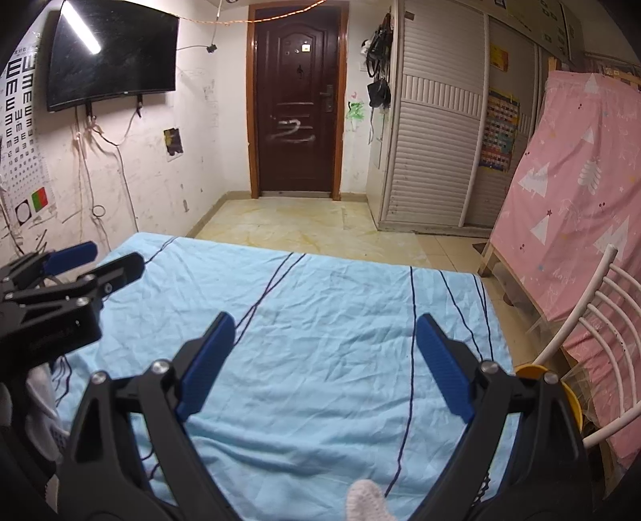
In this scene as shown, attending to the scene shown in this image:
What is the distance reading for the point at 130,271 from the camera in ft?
0.400

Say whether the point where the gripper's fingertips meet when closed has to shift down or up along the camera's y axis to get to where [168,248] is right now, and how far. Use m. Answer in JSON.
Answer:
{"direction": "up", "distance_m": 0.043}

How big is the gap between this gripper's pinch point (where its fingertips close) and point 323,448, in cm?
9.8

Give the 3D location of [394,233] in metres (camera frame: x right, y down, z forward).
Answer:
(0.565, -0.155, 1.939)

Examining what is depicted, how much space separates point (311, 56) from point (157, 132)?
4.953ft

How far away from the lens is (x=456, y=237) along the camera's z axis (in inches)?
76.28

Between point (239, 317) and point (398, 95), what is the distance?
1707 mm

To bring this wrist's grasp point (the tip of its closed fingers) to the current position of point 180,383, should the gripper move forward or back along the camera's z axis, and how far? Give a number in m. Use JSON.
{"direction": "back", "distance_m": 0.067}

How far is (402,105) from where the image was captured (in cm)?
141.4

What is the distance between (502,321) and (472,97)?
5.143 ft

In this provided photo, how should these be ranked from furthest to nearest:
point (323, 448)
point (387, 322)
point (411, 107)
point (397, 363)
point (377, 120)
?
point (377, 120) → point (411, 107) → point (387, 322) → point (397, 363) → point (323, 448)

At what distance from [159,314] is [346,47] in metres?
2.368

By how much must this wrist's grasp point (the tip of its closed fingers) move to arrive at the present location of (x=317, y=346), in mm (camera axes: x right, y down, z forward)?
(-7, 49, 87)

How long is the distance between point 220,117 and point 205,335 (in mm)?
2491

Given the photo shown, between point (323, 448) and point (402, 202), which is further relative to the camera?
point (402, 202)

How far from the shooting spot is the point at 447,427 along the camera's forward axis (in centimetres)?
14.1

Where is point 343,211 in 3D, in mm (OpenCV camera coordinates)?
(171, -378, 2244)

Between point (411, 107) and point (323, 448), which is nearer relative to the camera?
point (323, 448)

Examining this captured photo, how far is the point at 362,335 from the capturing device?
0.741 ft

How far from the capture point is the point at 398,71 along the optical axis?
127.7 cm

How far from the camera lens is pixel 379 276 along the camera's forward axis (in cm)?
29.7

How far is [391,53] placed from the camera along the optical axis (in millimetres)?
1230

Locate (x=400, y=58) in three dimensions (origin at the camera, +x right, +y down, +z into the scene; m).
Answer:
(0.511, -1.304, 1.221)

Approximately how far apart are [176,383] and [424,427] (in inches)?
6.93

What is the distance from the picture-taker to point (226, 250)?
333 millimetres

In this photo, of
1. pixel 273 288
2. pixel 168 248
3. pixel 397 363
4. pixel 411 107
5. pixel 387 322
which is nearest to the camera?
pixel 397 363

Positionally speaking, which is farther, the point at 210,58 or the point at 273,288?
the point at 210,58
